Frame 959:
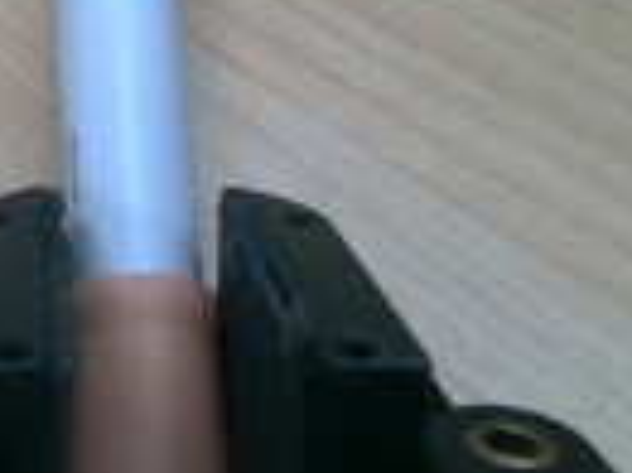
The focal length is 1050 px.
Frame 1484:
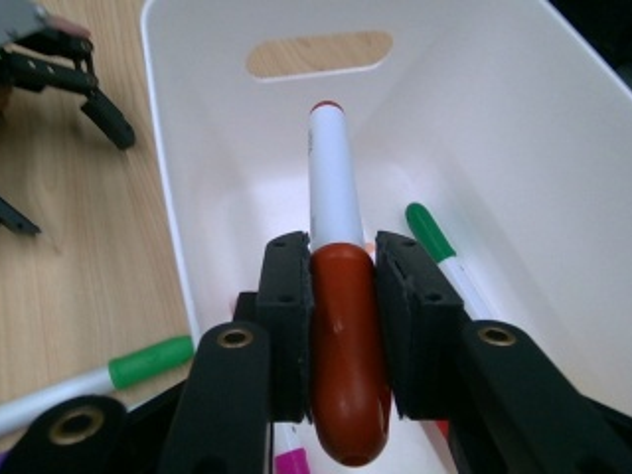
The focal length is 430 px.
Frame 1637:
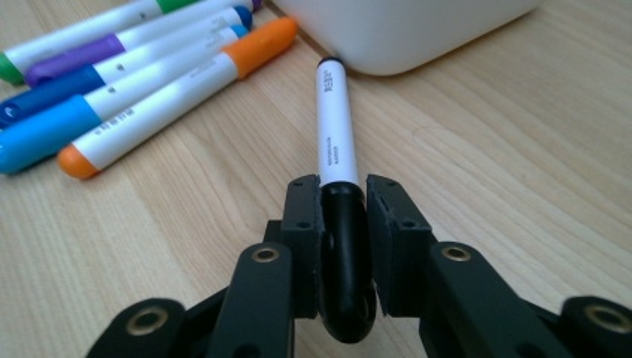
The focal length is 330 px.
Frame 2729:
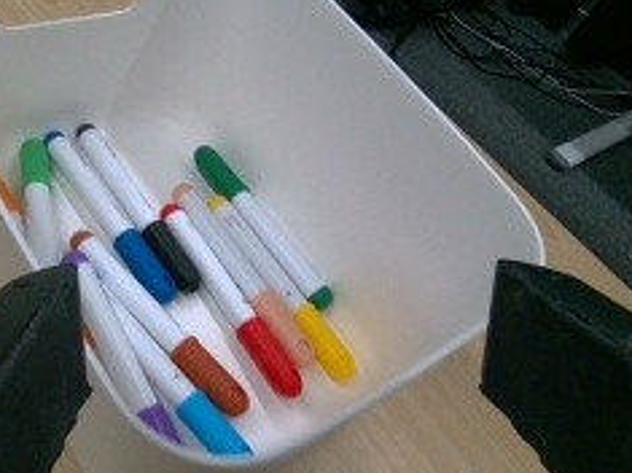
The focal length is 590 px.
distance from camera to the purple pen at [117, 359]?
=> About 276 mm
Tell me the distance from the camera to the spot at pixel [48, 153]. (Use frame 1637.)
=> About 142 mm
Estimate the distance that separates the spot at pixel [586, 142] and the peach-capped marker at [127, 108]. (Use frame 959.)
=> About 64 mm
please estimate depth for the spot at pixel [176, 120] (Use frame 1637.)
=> About 160 mm
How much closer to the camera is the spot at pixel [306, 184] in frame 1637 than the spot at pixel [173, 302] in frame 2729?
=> 225 mm
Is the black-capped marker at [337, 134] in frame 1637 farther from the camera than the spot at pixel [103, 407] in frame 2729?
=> No
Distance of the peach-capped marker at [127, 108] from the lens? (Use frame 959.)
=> About 98 mm
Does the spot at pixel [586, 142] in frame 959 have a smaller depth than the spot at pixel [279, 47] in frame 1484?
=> Yes
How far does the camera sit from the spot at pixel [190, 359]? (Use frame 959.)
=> About 88 mm
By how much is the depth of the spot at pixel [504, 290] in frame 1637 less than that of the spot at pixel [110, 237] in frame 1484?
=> 216 mm
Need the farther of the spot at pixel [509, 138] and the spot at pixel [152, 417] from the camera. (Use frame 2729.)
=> The spot at pixel [509, 138]
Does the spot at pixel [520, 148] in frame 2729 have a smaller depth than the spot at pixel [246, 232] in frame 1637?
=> No
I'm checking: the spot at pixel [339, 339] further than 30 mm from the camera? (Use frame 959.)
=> Yes
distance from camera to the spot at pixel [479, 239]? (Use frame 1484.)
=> About 274 mm
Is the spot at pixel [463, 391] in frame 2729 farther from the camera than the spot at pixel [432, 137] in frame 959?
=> Yes
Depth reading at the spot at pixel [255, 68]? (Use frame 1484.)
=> About 363 mm
